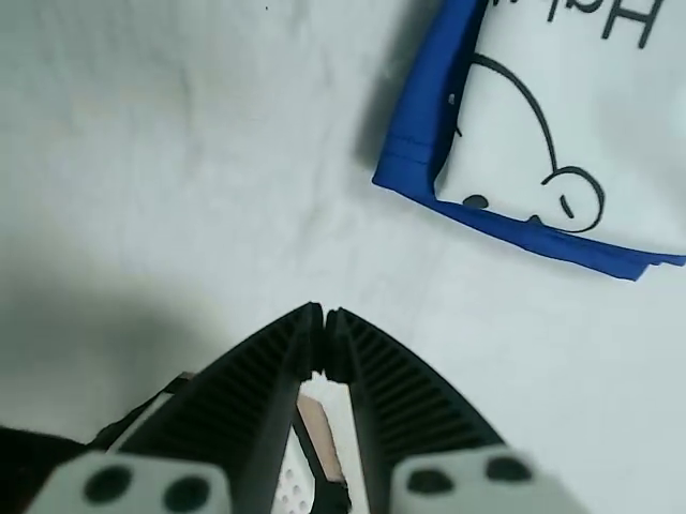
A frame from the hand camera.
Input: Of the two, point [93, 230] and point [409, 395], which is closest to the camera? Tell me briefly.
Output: Looks like point [409, 395].
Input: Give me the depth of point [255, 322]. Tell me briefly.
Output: Estimated at 9.1 inches.
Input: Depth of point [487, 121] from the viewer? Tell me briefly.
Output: Depth: 6.8 inches.
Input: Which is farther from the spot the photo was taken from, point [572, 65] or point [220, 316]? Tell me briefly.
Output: Point [220, 316] is further away.
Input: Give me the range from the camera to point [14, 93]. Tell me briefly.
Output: Around 7.6 inches.
